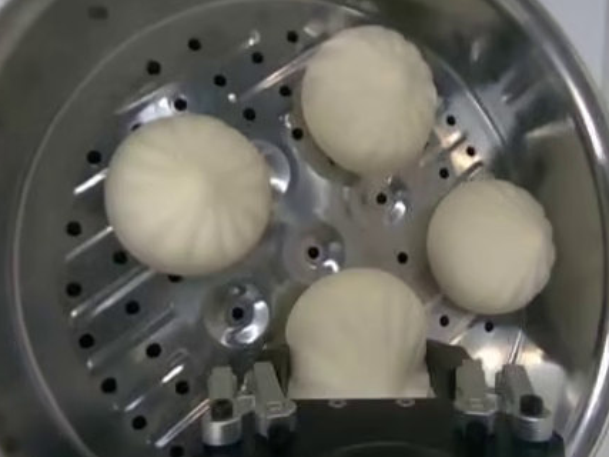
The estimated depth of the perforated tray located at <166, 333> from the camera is 23 cm.
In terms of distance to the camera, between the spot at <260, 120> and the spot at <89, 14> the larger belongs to the spot at <260, 120>.
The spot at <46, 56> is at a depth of 20 cm.
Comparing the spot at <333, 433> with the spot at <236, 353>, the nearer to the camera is the spot at <333, 433>.
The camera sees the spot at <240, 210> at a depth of 21 cm.
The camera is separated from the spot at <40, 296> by 22 cm.
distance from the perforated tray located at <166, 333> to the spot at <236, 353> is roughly 4 cm
